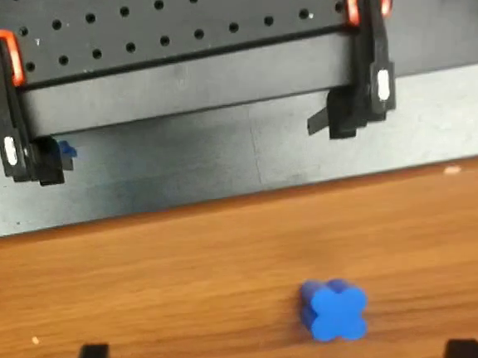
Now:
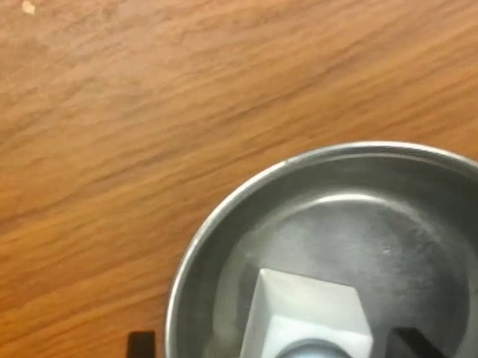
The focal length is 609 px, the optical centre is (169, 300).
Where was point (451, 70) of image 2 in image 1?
out of view
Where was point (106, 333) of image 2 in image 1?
out of view
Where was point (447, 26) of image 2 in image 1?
out of view
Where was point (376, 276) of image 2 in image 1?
out of view
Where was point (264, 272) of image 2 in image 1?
out of view
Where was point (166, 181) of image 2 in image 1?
out of view
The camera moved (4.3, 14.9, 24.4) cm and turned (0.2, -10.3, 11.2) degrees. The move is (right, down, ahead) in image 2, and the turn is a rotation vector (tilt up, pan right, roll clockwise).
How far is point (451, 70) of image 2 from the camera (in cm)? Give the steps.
In image 1: out of view, so can't triangulate
Depth by eye ~ 20.2 cm
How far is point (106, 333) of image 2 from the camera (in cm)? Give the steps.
In image 1: out of view, so can't triangulate
Depth by eye ~ 24.4 cm
